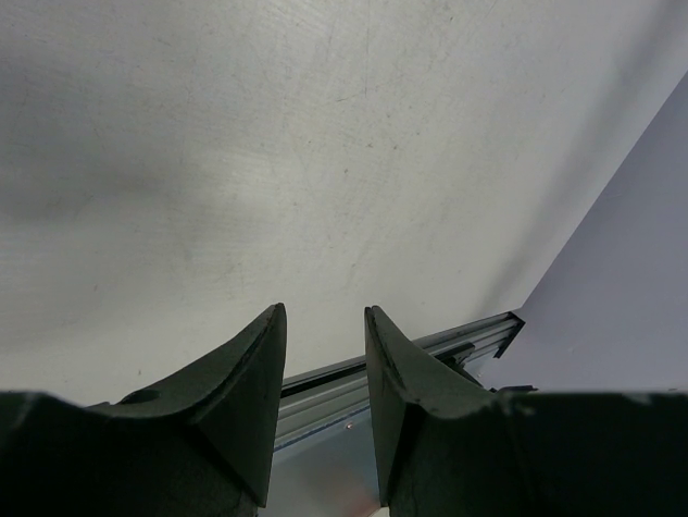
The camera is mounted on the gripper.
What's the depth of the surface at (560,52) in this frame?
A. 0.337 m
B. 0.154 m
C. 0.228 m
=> A
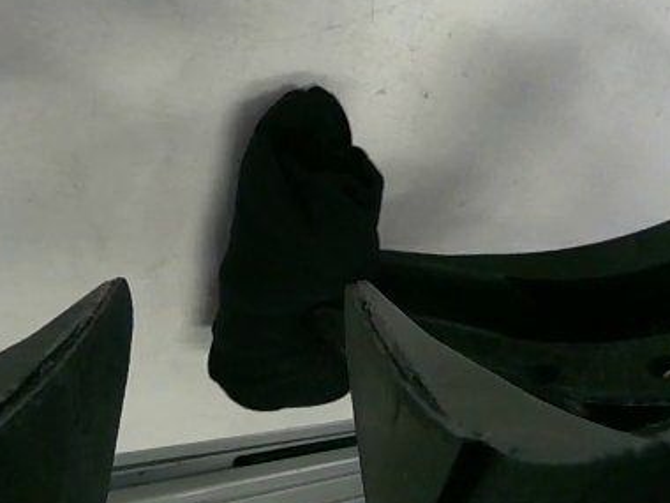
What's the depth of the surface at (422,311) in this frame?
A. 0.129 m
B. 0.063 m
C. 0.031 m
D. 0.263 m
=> D
